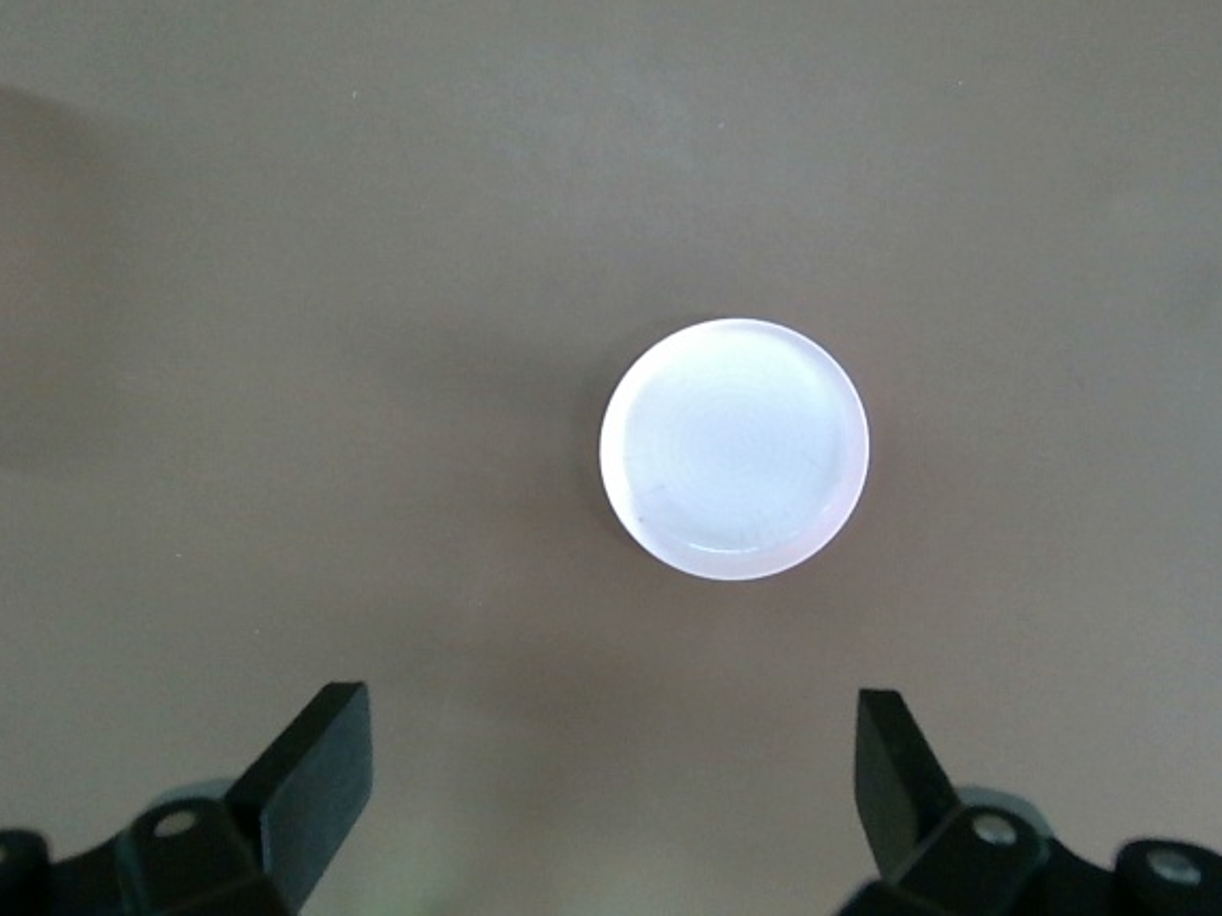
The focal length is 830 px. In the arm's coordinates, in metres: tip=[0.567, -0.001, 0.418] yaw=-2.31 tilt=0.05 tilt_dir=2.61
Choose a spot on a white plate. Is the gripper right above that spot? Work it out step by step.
White plate: pixel (735, 450)
Where the gripper would land: (647, 394)
Offset right in the picture ~ 0.061 m
Offset up in the picture ~ -0.040 m
Picture right, in the arm's axes = (cos(yaw), sin(yaw)) = (cos(-2.31), sin(-2.31)) = (-0.674, -0.739)
Picture up, in the arm's axes = (-sin(yaw), cos(yaw)) = (0.739, -0.674)
Move = offset right * picture right + offset up * picture up = 0.061 * (-0.674, -0.739) + (-0.040) * (0.739, -0.674) = (-0.071, -0.018) m
Goal = tip + move = (0.567, -0.001) + (-0.071, -0.018) = (0.496, -0.019) m
Length of the move = sqrt((-0.071)**2 + (-0.018)**2) = 0.073 m
Lined up (within 0.02 m)? 0.073 >= 0.02, so no
